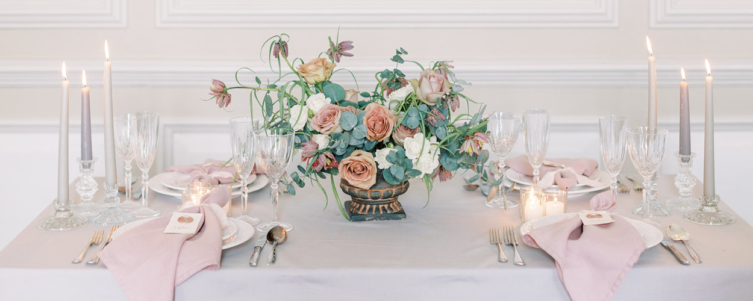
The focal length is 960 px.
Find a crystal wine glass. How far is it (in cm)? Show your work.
Location: (244, 158)
Opposite edges: (241, 117), (249, 223)
Size in the image = √((249 − 241)² + (223 − 117)²) = 106 px
Real size ≈ 21.9 cm
Distance from the camera = focal length × real size / size in the image = 960 × 21.9 / 106 = 198.3 cm
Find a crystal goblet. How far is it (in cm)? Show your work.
Location: (274, 165)
Opposite edges: (273, 226), (274, 129)
Size in the image = √((274 − 273)² + (226 − 129)²) = 97 px
Real size ≈ 19.5 cm
Distance from the camera = focal length × real size / size in the image = 960 × 19.5 / 97 = 193.0 cm
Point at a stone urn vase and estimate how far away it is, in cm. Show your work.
Location: (374, 200)
Opposite edges: (345, 201), (407, 189)
Size in the image = √((407 − 345)² + (201 − 189)²) = 63 px
Real size ≈ 13.6 cm
Distance from the camera = focal length × real size / size in the image = 960 × 13.6 / 63 = 207.2 cm
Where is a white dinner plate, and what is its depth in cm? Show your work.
Location: (228, 235)
Opposite edges: (115, 230), (252, 233)
Size in the image = √((252 − 115)² + (233 − 230)²) = 137 px
Real size ≈ 27.1 cm
Distance from the camera = focal length × real size / size in the image = 960 × 27.1 / 137 = 189.9 cm
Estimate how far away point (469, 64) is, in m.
2.726
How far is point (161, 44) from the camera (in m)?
2.711
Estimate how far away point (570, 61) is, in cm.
273.9
